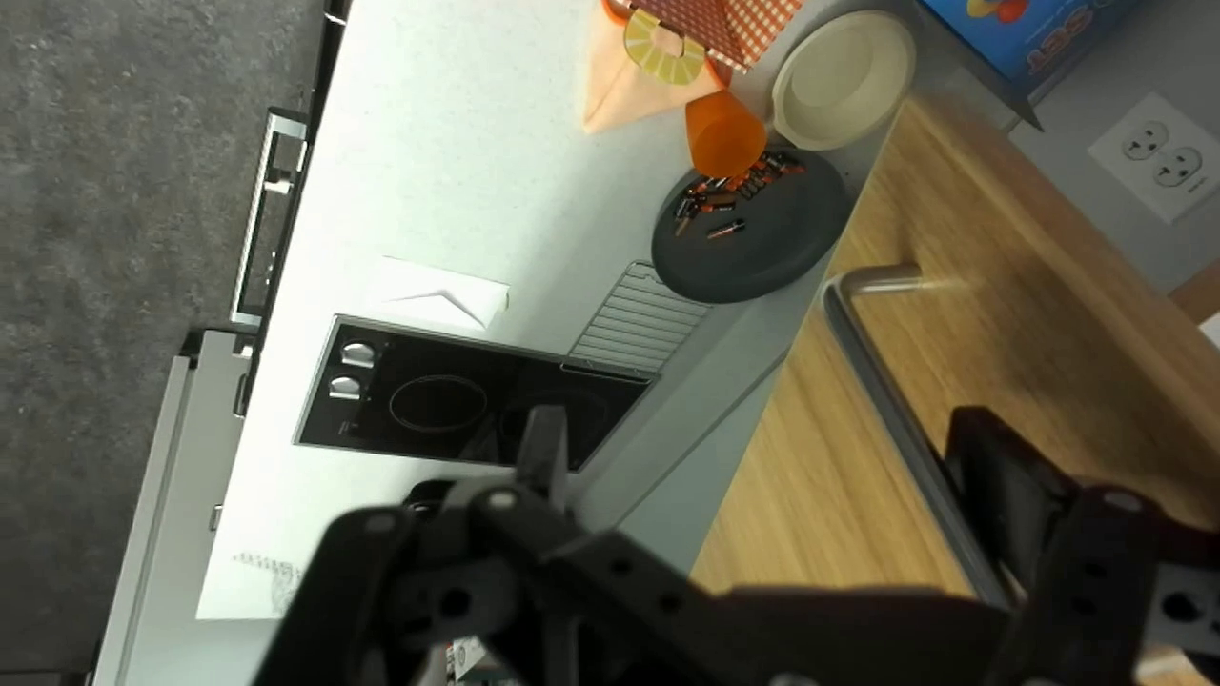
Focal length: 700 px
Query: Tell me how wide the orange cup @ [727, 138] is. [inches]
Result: 3.2 inches.
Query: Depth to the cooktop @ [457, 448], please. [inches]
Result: 47.4 inches.
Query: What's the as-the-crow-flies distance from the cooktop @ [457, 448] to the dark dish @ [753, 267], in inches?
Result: 23.3 inches.
